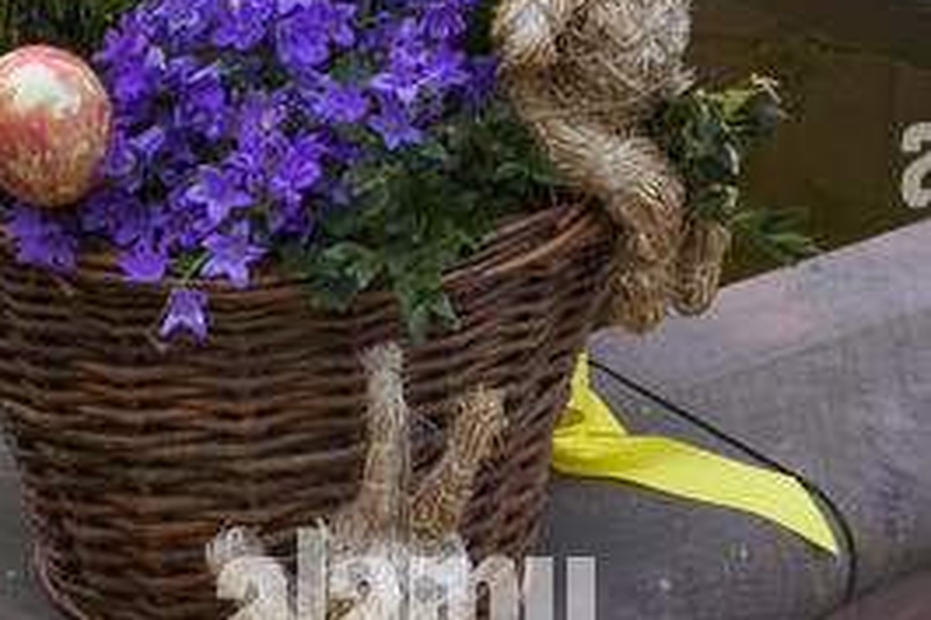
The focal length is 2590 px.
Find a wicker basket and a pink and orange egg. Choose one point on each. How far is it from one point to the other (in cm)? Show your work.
Wicker basket: at (243, 408), depth ~ 117.3 cm
Pink and orange egg: at (43, 124), depth ~ 109.5 cm
Gap in the image plane ~ 13.7 cm
Depth gap = 117.3 - 109.5 = 7.8 cm
Distance = sqrt(gap in the image plane**2 + depth gap**2) = sqrt(13.7**2 + 7.8**2) = 15.8 cm
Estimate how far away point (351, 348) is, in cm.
118.0
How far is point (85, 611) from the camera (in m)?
1.320
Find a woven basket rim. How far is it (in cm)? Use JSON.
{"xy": [271, 285], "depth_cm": 114.5}
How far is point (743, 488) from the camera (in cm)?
147.1
